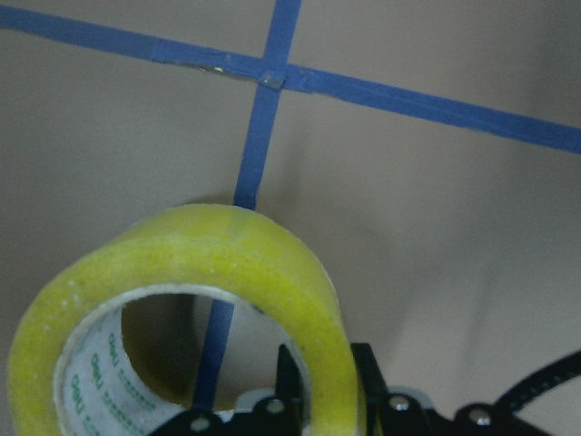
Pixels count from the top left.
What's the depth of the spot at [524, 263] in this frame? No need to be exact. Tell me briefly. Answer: Along the camera's viewing axis, the spot at [524, 263] is 0.18 meters out.
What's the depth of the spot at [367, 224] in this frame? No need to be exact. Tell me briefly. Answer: Along the camera's viewing axis, the spot at [367, 224] is 0.18 meters out.
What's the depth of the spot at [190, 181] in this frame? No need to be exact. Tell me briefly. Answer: Along the camera's viewing axis, the spot at [190, 181] is 0.18 meters out.
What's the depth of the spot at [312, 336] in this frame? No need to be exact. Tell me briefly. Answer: Along the camera's viewing axis, the spot at [312, 336] is 0.13 meters out.
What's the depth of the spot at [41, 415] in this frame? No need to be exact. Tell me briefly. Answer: Along the camera's viewing axis, the spot at [41, 415] is 0.13 meters out.
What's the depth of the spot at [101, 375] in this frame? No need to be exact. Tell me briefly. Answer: Along the camera's viewing axis, the spot at [101, 375] is 0.16 meters out.
